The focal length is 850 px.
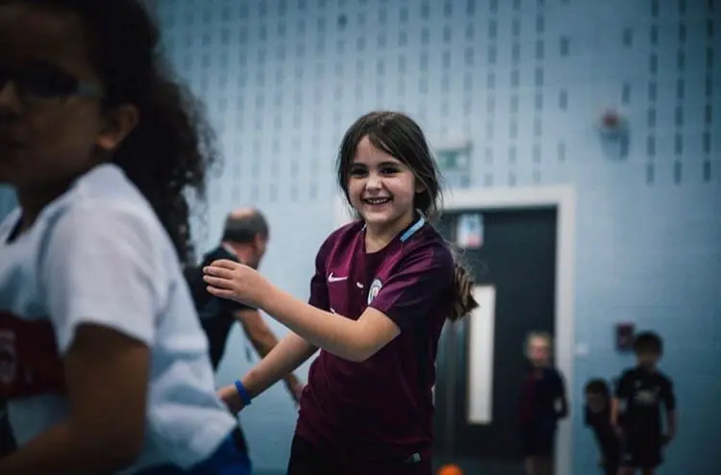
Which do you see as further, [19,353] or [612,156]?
[612,156]

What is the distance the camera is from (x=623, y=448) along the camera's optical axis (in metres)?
4.47

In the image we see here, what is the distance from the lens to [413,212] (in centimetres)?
164

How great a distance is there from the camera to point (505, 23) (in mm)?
5117

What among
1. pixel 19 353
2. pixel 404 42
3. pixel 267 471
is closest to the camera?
pixel 19 353

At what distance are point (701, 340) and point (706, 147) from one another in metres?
1.05

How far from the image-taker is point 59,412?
2.15ft

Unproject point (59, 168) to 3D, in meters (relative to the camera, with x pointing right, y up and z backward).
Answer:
(-0.24, 0.05, -0.67)

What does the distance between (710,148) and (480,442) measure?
2.18m

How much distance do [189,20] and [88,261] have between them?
215 inches

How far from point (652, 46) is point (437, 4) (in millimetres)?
1318

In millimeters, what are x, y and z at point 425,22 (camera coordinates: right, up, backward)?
(404, 1337, -5305)

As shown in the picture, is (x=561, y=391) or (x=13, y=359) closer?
(x=13, y=359)

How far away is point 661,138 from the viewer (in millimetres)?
4750

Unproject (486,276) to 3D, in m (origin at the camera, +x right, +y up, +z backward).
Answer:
(0.78, -0.24, -5.26)

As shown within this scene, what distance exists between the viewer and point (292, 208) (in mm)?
5414

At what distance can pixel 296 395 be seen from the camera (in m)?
2.15

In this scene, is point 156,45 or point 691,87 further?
point 691,87

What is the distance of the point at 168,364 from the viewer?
670mm

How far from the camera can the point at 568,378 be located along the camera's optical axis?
4.81 m

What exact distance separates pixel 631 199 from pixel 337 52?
80.8 inches

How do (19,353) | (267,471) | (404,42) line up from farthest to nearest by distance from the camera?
(404,42), (267,471), (19,353)

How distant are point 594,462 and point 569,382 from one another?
454 mm
